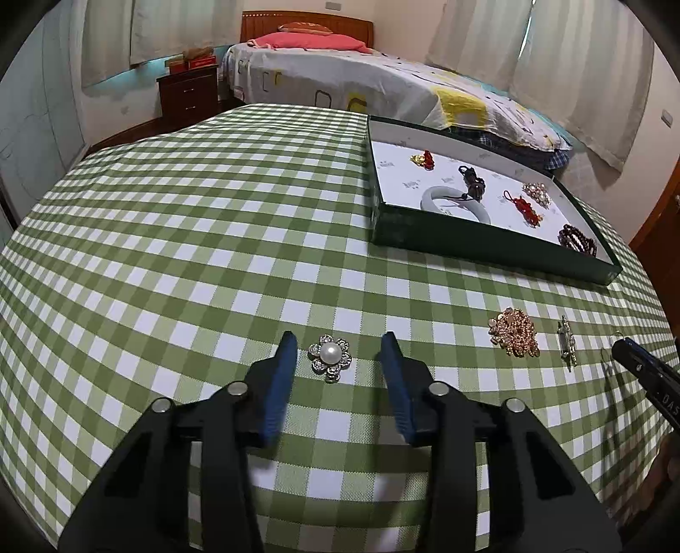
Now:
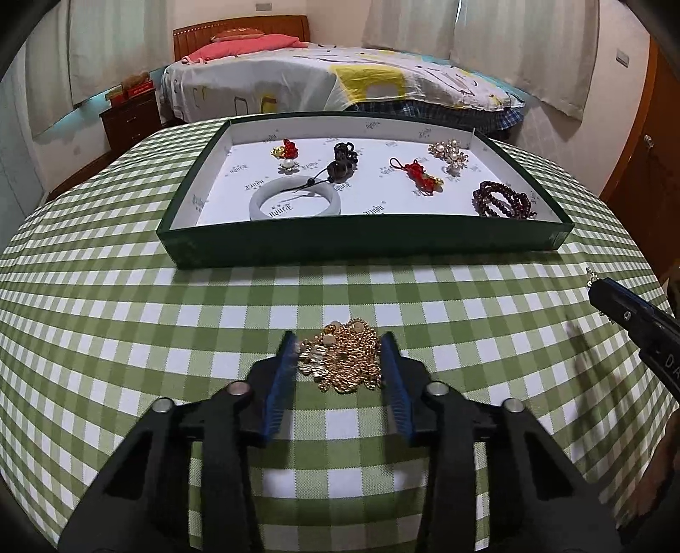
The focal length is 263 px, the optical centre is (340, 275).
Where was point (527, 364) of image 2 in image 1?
[597, 356]
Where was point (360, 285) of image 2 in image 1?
[514, 285]
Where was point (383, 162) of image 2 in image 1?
[499, 192]
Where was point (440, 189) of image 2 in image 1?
[538, 224]
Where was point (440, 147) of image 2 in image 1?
[532, 188]
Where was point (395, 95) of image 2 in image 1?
[476, 124]
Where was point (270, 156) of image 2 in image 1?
[411, 161]
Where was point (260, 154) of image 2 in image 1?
[400, 156]
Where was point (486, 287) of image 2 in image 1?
[574, 301]
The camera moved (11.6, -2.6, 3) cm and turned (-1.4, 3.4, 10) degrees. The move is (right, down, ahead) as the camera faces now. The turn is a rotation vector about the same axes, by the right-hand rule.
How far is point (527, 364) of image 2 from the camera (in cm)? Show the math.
Same point in image 1: (597, 356)
Lens distortion: too large to triangulate
Depth by eye: about 12.3 cm
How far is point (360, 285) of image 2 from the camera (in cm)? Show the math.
Same point in image 1: (514, 285)
Lens distortion: too large to triangulate
Depth by eye: about 15.5 cm
